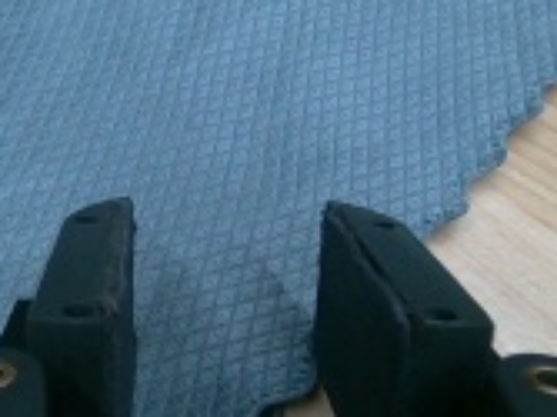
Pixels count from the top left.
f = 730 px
true distance the spot at column 305, row 301 to the spot at column 41, row 215: 1.6 inches
relative depth the spot at column 498, row 41 wrt the spot at column 235, row 401: 1.8 inches
the spot at column 18, row 248 camera depth: 4.0 inches
the spot at column 395, row 415 distance from lens: 2.8 inches
the spot at column 421, row 201 camera distance: 5.0 inches
distance the spot at column 498, row 41 to the spot at column 421, row 201: 1.7 inches
